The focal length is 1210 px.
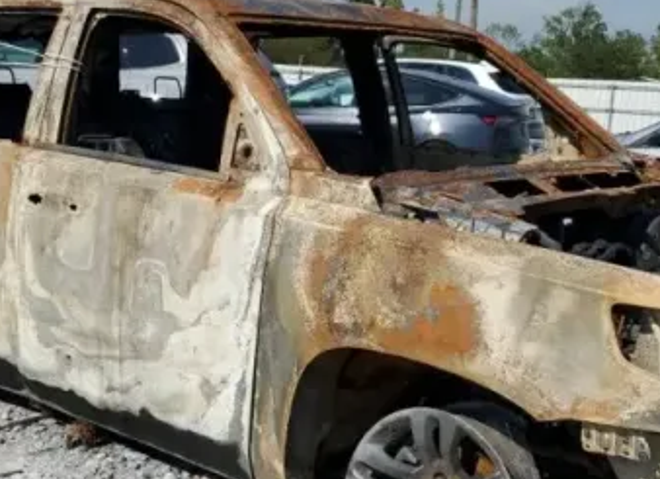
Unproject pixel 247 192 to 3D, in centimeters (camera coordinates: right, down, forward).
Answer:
(-27, -15, 395)

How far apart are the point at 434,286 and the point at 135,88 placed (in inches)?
90.7

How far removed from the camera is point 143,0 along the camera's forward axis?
449cm

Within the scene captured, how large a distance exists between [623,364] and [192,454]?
66.5 inches

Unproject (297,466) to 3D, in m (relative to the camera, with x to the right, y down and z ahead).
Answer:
(-0.10, 0.73, 3.89)

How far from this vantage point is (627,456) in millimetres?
3104

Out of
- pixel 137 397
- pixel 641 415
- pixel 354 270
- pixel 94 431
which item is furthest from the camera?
pixel 94 431

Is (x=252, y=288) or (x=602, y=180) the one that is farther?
(x=602, y=180)

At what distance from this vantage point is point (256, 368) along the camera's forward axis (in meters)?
3.87

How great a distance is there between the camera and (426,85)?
8.96m

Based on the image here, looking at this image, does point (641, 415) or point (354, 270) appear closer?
point (641, 415)

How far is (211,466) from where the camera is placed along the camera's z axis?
162 inches

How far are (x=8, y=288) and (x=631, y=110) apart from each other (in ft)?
88.1

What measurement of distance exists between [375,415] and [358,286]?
0.68 meters

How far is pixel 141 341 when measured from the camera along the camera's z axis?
4216 millimetres

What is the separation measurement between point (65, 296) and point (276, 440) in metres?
1.10

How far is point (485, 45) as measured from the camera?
5.23 meters

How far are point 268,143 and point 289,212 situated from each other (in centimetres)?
28

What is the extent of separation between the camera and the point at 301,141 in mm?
3926

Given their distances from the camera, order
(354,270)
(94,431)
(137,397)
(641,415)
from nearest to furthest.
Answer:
(641,415)
(354,270)
(137,397)
(94,431)

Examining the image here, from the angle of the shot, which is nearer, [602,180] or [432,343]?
[432,343]

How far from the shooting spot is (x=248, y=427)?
3.93m

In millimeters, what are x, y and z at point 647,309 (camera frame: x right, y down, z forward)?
(819, 181, 3101)
